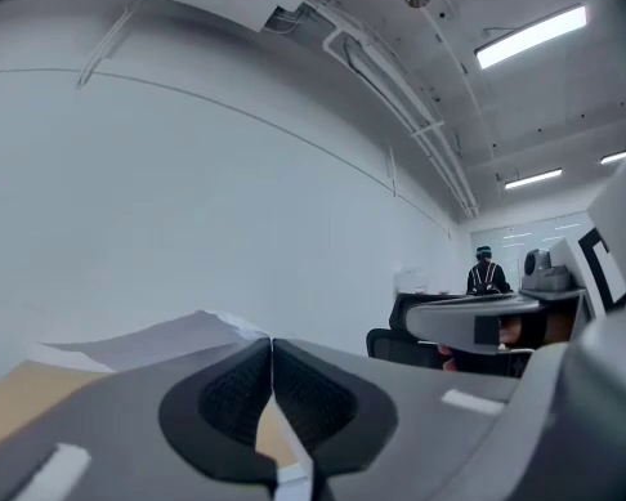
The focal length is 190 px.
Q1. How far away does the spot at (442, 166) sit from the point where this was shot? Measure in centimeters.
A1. 264.4

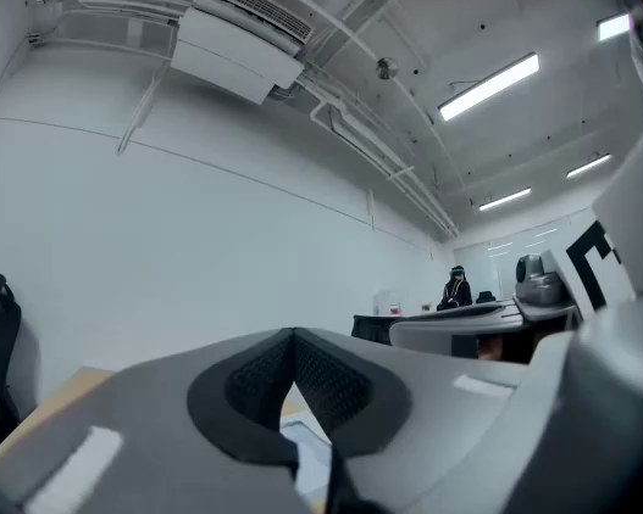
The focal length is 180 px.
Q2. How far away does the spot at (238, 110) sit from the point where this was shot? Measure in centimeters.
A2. 128.1

